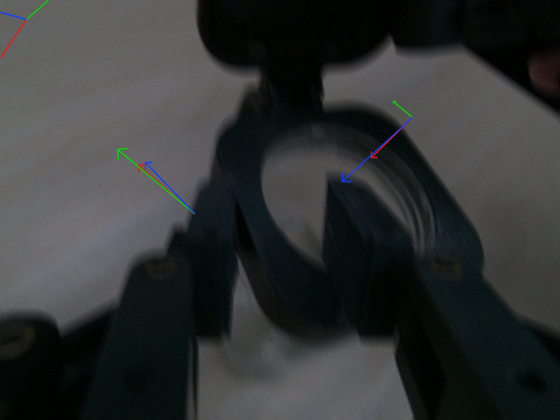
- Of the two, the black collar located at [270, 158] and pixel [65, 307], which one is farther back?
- Pixel [65, 307]
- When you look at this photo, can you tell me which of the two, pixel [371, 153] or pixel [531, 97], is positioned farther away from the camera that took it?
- Pixel [531, 97]
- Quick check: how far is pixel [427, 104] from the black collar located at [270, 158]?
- 244mm
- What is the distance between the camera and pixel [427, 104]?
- 314mm
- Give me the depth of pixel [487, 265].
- 235mm
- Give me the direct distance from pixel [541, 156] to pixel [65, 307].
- 352mm
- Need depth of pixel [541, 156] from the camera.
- 318mm
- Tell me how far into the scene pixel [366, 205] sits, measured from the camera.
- 90mm
